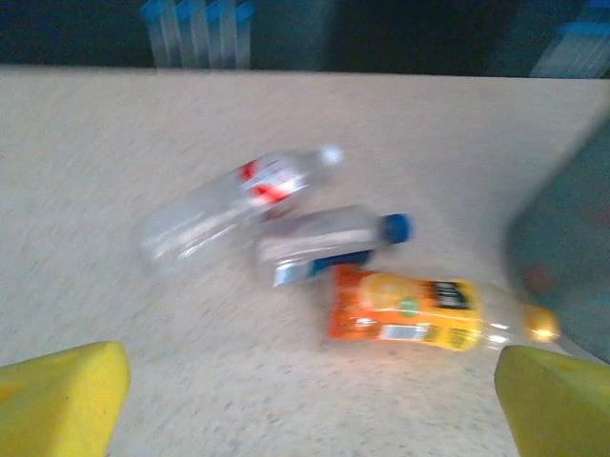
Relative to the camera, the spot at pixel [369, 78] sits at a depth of 57.2 cm.
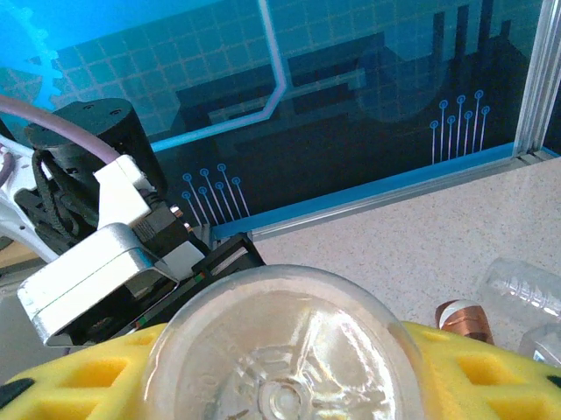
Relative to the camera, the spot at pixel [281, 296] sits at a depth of 7.4 cm.
